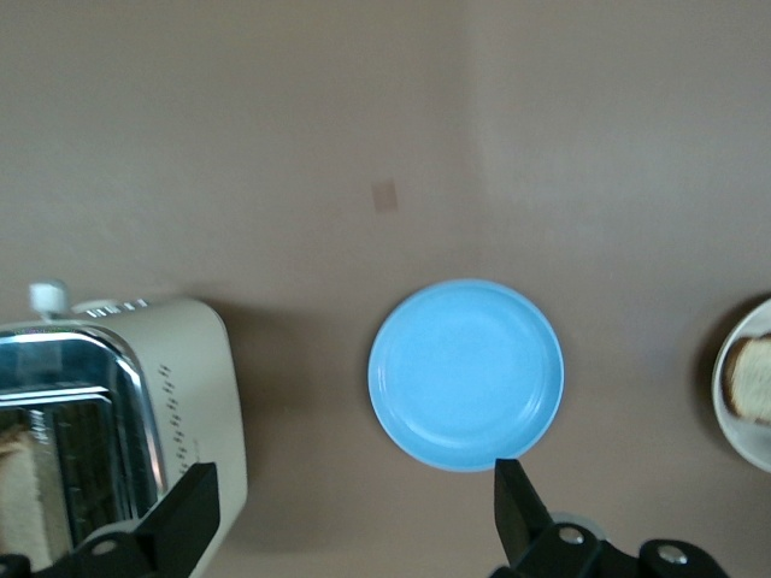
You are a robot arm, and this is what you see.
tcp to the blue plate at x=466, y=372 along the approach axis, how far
0.321 meters
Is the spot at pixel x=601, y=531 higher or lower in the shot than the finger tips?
lower
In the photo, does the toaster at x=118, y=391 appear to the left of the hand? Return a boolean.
true
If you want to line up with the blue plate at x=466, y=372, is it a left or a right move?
right
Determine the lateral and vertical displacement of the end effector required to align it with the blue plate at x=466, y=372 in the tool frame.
0.091 meters right, 0.048 meters down
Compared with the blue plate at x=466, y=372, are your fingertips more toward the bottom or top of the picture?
bottom
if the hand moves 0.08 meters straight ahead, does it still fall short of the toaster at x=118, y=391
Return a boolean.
true
